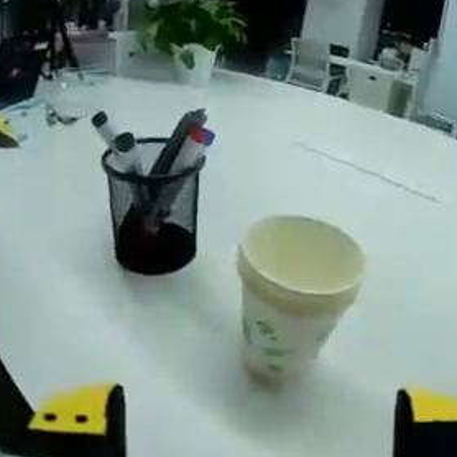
I need the width of the white paper cup. [centimetres]
6.1
Estimate depth: the potted plant @ 191,28. [centimetres]
92.0
Give me the direct distance from the pen holder @ 152,207 to the potted plant @ 191,28. [centimetres]
89.5
Estimate the camera's range to the white paper cup. [centimetres]
18.6
Depth estimate for the pen holder, please. [centimetres]
26.2
